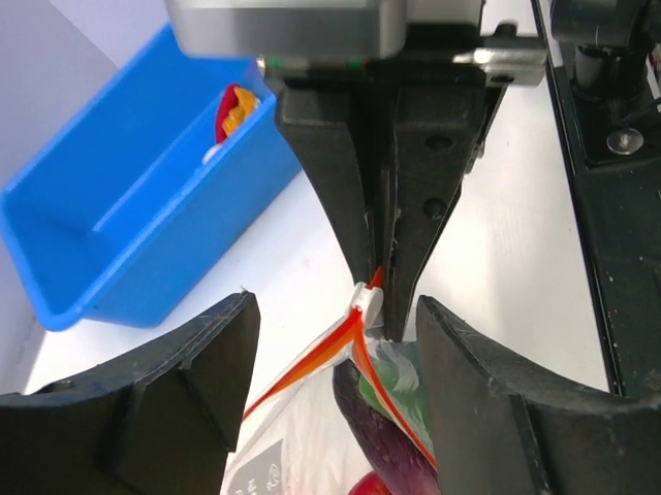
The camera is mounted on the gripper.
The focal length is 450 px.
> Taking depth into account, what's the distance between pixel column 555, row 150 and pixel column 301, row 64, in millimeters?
406 millimeters
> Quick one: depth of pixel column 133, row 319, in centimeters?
52.1 centimeters
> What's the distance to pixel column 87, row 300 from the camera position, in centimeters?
44.6 centimeters
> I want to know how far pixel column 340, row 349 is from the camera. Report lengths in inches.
6.8 inches
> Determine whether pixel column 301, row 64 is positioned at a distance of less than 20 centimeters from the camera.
Yep
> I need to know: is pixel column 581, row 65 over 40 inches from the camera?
Nope
